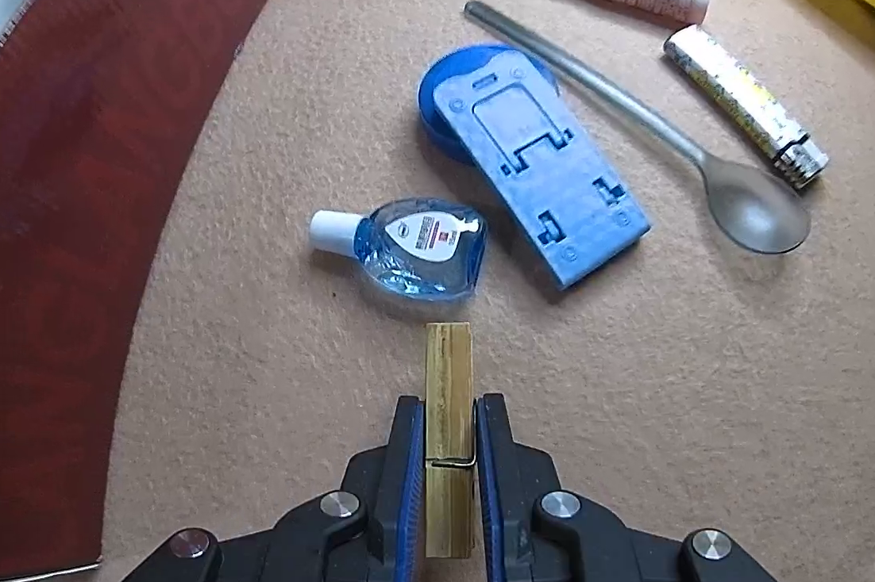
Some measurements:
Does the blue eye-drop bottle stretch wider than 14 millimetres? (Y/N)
Y
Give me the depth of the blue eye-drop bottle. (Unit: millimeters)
140
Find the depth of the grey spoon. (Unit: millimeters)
142
